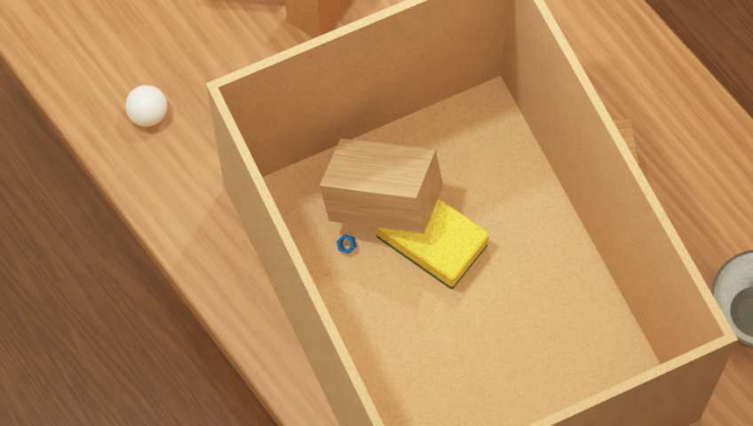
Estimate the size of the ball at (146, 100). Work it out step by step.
True size ≈ 3.9 cm
Edges: (146, 85), (146, 126)
Size in pixels = 126 − 85 = 41 px
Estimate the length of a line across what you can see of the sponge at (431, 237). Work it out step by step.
True size ≈ 6.3 cm
Edges: (413, 263), (452, 208)
Size in pixels = √((452 − 413)² + (263 − 208)²) = 67 px
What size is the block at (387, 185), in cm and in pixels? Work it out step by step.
True size ≈ 11.0 cm
Edges: (323, 177), (439, 192)
Size in pixels = √((439 − 323)² + (192 − 177)²) = 117 px
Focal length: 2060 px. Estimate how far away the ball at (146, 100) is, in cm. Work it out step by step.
Distance = focal length × true size / size in pixels = 2060 × 3.9 / 41 = 196.0 cm
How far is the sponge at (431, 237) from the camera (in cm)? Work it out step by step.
Distance = focal length × true size / size in pixels = 2060 × 6.3 / 67 = 193.7 cm
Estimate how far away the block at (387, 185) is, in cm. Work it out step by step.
Distance = focal length × true size / size in pixels = 2060 × 11.0 / 117 = 193.7 cm
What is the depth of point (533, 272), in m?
1.94
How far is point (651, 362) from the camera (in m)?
1.90
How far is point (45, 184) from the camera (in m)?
2.89
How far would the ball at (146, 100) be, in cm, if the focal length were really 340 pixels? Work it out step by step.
Distance = focal length × true size / size in pixels = 340 × 3.9 / 41 = 32.3 cm
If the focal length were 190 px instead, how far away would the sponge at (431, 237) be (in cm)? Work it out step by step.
Distance = focal length × true size / size in pixels = 190 × 6.3 / 67 = 17.9 cm
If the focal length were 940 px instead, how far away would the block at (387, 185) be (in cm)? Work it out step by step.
Distance = focal length × true size / size in pixels = 940 × 11.0 / 117 = 88.4 cm
